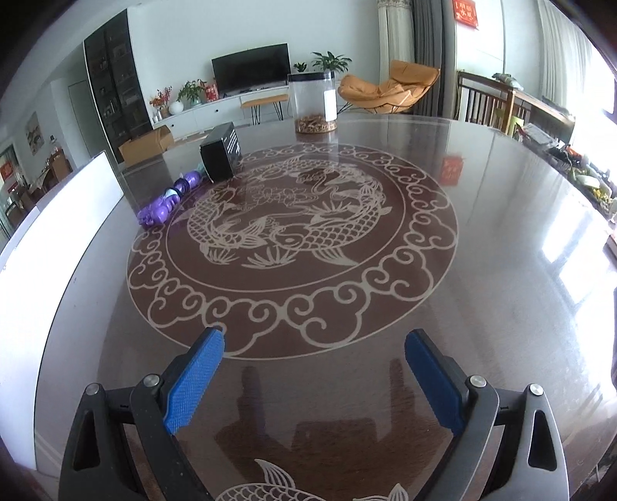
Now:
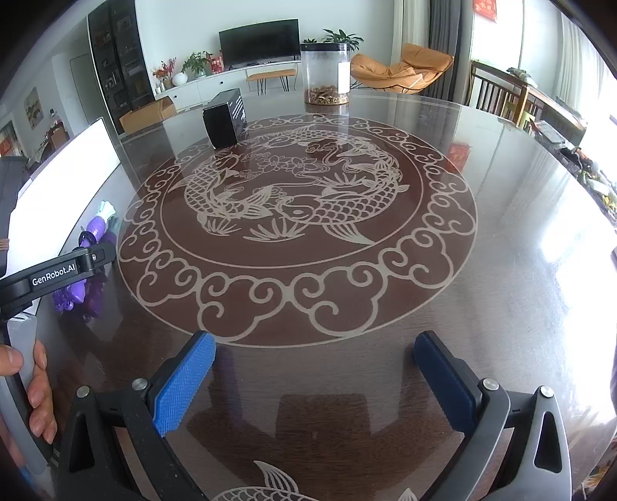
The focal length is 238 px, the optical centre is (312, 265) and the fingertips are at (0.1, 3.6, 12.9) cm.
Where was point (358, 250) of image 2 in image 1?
[344, 271]
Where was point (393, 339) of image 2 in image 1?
[376, 348]
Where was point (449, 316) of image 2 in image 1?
[430, 325]
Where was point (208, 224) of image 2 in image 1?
[210, 254]
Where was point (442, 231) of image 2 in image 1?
[422, 248]
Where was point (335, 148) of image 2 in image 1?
[323, 176]
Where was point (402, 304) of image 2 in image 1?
[383, 316]
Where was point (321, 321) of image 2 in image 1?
[311, 335]
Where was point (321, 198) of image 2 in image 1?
[310, 226]
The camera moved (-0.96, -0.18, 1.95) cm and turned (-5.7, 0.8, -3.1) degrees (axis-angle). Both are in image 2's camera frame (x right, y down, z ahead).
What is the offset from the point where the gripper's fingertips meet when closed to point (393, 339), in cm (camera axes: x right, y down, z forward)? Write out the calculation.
In image 1: (376, 348)
Lens distortion: too large to triangulate
Depth ~ 11.9 cm
Right of the camera ~ 4.4 cm
Down from the camera ~ 4.0 cm
From the fingertips = (right, down, depth) - fingertips = (4.4, 4.0, 11.9) - (0.1, 3.6, 12.9) = (4.3, 0.4, -1.0) cm
If I closed now, would that point be between the fingertips? maybe
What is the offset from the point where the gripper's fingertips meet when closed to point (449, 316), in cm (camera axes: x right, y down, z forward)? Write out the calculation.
In image 1: (430, 325)
Lens distortion: too large to triangulate
Depth ~ 12.3 cm
Right of the camera ~ 8.2 cm
Down from the camera ~ 3.1 cm
From the fingertips = (right, down, depth) - fingertips = (8.2, 3.1, 12.3) - (0.1, 3.6, 12.9) = (8.1, -0.5, -0.6) cm
If I closed now, would that point be between the fingertips? no
